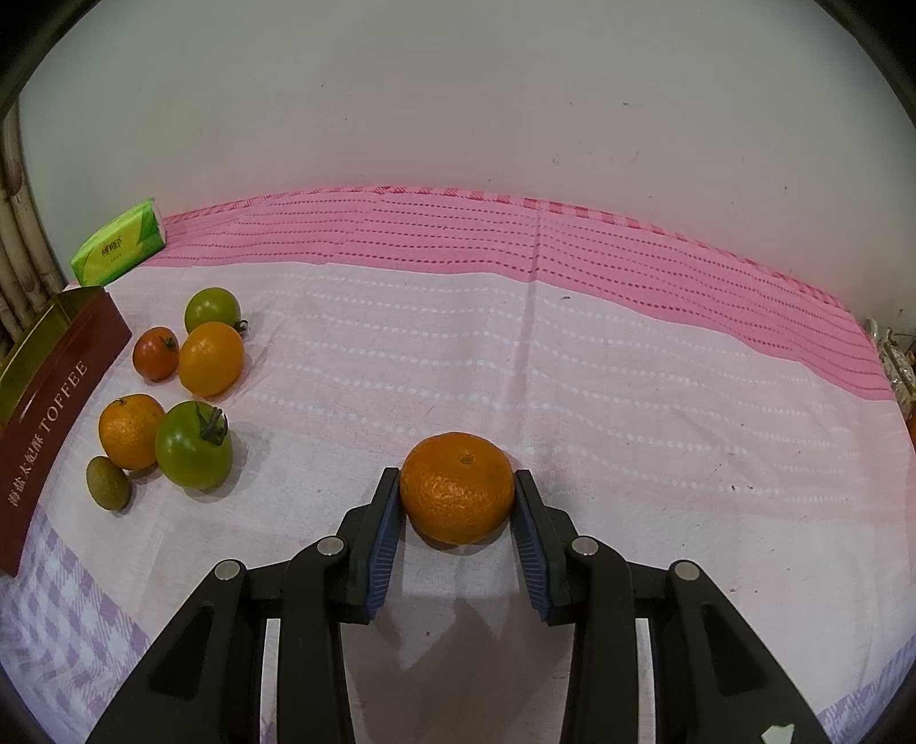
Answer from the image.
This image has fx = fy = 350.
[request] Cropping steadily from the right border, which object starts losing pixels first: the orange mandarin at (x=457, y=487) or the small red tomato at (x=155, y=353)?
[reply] the orange mandarin
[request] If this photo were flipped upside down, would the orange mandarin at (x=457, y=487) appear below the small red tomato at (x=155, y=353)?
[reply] no
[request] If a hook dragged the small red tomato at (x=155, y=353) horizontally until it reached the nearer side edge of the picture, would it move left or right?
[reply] left
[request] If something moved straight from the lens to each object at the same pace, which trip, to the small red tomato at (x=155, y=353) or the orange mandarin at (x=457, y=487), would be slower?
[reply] the small red tomato
